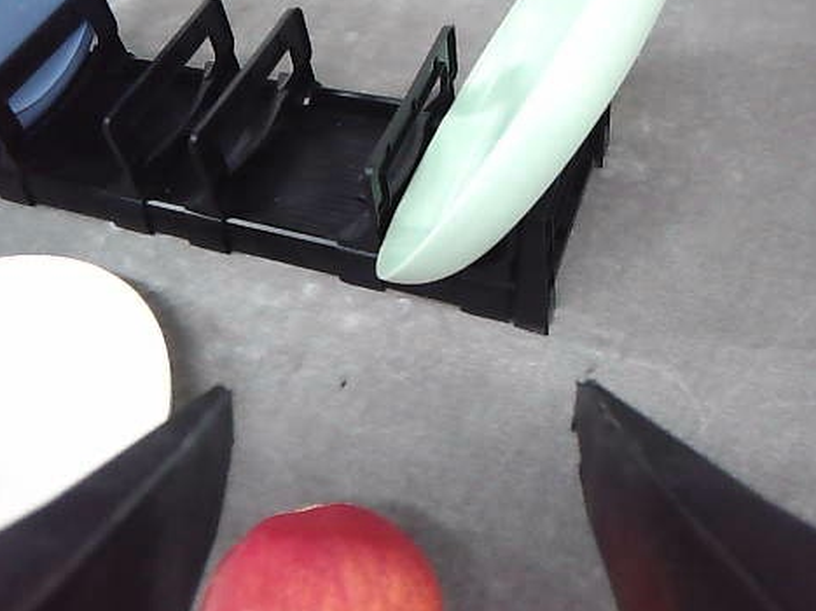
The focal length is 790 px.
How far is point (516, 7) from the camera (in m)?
0.379
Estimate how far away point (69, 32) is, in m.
0.455
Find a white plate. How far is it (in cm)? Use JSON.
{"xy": [547, 75], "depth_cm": 23.7}
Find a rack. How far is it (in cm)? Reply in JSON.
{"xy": [233, 157], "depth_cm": 41.0}
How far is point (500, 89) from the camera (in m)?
0.382
